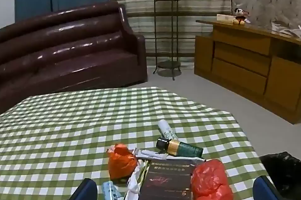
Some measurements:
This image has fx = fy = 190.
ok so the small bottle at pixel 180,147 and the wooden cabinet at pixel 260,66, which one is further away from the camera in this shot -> the wooden cabinet
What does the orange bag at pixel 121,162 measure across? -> 3.6 cm
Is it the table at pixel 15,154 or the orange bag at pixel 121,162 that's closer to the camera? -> the orange bag
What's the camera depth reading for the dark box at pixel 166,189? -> 18.2 cm
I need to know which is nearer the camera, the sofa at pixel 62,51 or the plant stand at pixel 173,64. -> the sofa
